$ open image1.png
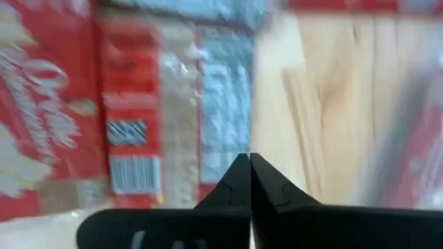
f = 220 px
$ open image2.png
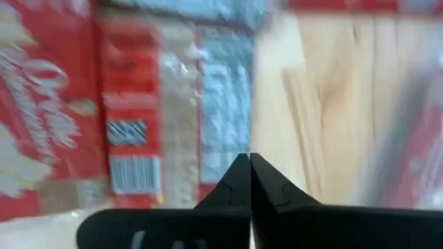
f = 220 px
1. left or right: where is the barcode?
left
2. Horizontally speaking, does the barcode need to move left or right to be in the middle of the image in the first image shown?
right
